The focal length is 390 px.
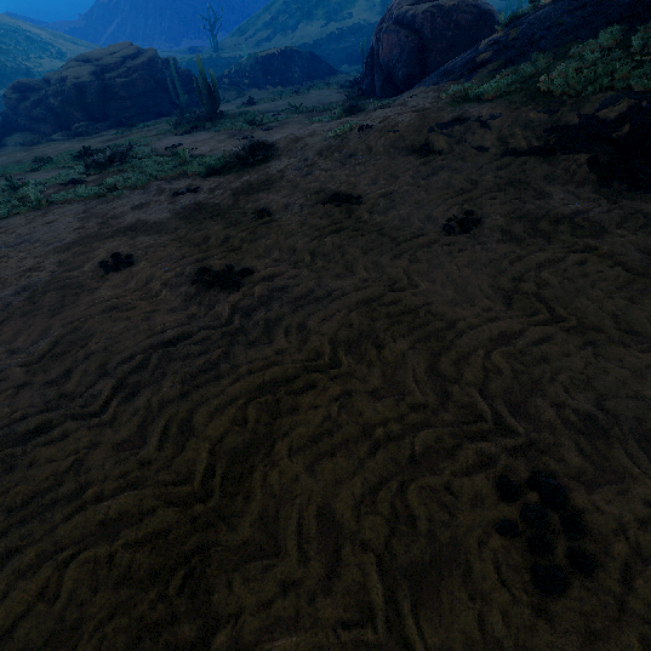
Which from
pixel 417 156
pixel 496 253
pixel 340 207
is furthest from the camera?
pixel 417 156

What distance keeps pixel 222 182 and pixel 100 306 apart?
5.61 metres

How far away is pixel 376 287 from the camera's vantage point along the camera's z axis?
4.21 metres

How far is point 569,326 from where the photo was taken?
10.5ft

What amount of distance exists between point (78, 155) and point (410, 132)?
51.1 ft

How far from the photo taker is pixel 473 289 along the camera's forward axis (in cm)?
389

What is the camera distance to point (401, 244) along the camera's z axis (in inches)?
195

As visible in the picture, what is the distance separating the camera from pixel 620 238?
4172mm

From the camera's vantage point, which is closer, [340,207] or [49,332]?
[49,332]

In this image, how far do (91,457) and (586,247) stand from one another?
5.09 meters

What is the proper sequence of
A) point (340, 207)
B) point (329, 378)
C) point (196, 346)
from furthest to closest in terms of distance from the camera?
point (340, 207) → point (196, 346) → point (329, 378)

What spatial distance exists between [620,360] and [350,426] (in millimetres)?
2078

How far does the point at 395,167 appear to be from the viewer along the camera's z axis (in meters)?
7.34

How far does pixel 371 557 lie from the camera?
196 centimetres

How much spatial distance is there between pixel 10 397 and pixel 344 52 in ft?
229

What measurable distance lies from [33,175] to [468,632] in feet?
64.0

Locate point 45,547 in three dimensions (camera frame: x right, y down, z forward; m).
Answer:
(-1.68, 1.34, 2.34)

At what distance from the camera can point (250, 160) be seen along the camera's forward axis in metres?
10.6

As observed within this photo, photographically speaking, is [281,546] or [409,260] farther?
[409,260]

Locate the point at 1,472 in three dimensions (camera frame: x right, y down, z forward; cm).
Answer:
(-238, 109, 289)

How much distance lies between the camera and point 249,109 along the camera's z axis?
25927mm

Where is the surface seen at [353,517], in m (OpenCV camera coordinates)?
(0.16, 1.10, 2.17)

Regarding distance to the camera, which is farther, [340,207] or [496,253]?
[340,207]
